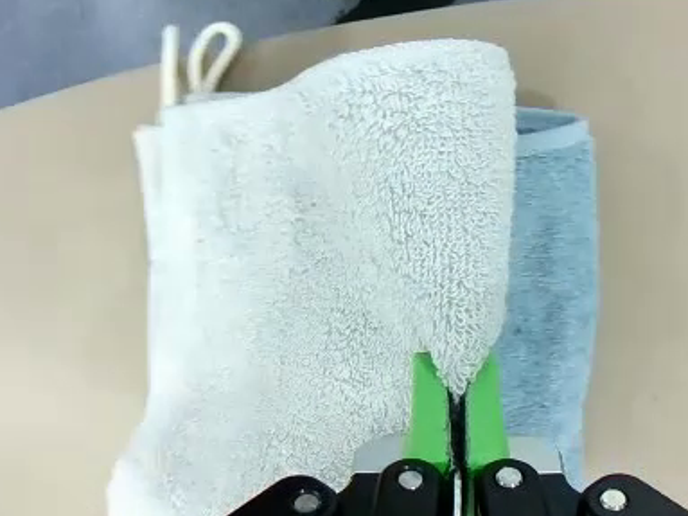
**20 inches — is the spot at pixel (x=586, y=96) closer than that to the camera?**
yes

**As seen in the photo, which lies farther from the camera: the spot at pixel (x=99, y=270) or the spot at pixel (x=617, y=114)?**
the spot at pixel (x=99, y=270)

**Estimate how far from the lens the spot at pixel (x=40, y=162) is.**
~11.8 inches

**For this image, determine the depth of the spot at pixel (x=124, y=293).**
~12.0 inches

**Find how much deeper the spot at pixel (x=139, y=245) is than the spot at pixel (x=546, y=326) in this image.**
~2.4 inches

